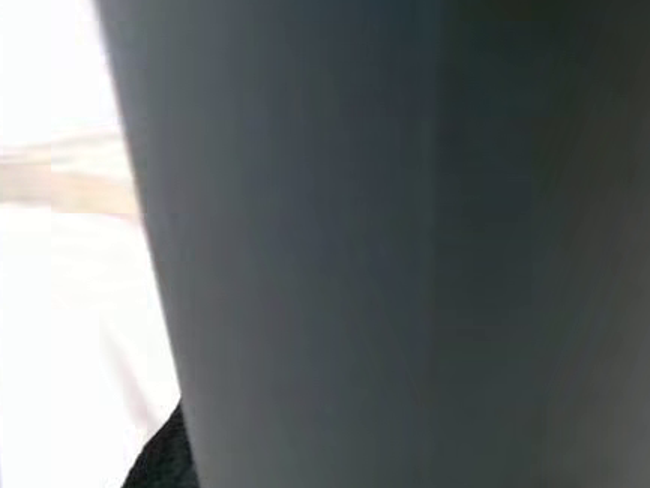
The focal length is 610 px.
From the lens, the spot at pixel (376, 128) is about forty-three millimetres away.
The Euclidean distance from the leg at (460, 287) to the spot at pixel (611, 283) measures eleven millimetres.
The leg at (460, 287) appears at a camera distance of forty-five millimetres.
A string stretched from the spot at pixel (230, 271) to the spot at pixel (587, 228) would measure twenty-eight millimetres.
